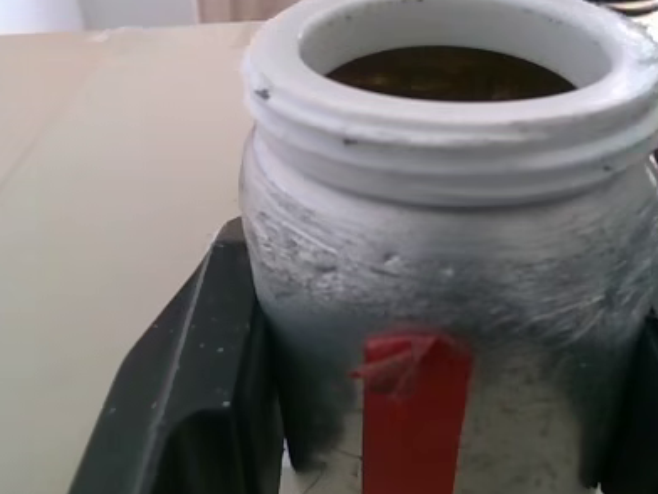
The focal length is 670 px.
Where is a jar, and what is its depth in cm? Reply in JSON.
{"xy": [479, 222], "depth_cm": 5.4}
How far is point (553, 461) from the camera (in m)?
0.067
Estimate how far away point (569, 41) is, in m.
0.068
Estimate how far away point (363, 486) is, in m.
0.067
